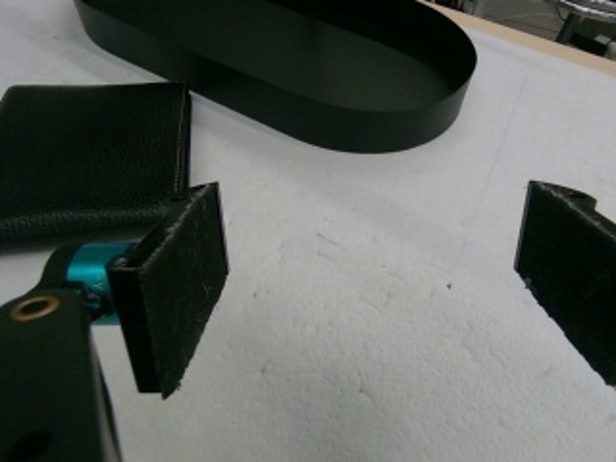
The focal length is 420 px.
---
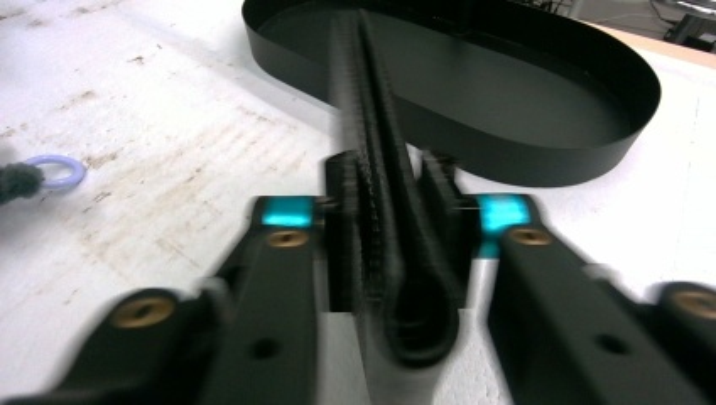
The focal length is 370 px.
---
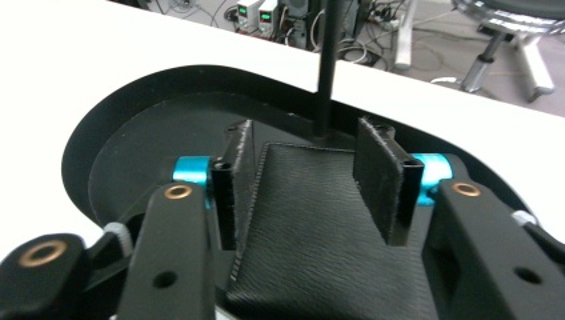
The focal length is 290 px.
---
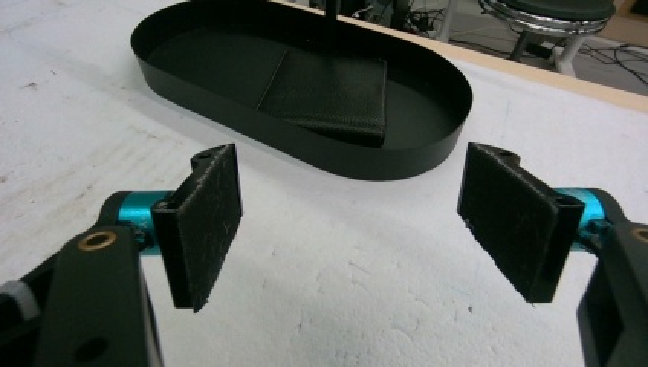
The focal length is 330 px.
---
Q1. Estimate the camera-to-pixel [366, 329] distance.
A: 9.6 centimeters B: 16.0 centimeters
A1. B: 16.0 centimeters

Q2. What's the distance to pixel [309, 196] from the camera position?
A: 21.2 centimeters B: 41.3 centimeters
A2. A: 21.2 centimeters

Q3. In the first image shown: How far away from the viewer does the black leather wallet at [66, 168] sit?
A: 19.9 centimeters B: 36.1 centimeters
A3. A: 19.9 centimeters

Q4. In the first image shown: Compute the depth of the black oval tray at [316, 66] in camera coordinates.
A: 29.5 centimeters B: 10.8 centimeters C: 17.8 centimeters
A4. A: 29.5 centimeters

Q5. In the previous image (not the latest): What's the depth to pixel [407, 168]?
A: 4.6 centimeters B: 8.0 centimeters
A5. B: 8.0 centimeters

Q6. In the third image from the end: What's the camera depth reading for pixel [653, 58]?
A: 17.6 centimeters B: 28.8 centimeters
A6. B: 28.8 centimeters

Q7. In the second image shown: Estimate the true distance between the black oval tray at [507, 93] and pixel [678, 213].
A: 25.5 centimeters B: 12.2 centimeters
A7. B: 12.2 centimeters

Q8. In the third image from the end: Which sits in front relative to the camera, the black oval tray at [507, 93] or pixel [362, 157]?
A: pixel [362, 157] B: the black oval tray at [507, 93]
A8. A: pixel [362, 157]

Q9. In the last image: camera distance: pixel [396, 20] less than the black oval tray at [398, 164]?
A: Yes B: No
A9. B: No

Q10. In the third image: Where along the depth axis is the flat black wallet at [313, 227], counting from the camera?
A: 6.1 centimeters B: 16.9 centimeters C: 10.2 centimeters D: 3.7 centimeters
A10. B: 16.9 centimeters

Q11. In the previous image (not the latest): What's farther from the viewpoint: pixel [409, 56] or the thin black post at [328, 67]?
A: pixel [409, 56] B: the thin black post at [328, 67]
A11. A: pixel [409, 56]

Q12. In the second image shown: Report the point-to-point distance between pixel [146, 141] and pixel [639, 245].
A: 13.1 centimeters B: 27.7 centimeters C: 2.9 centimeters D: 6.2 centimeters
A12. B: 27.7 centimeters

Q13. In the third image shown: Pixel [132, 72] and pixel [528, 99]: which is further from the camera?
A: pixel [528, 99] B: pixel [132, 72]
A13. A: pixel [528, 99]

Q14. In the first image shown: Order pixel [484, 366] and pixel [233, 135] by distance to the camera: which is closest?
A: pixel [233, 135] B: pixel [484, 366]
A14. B: pixel [484, 366]

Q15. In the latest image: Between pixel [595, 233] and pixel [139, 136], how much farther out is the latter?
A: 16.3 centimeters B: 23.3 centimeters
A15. A: 16.3 centimeters

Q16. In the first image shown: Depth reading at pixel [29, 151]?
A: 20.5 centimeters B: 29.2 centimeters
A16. A: 20.5 centimeters

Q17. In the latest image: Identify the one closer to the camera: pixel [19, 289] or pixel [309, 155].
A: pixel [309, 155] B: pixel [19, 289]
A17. B: pixel [19, 289]

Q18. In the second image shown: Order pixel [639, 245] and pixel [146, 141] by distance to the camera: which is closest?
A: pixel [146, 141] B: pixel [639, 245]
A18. B: pixel [639, 245]

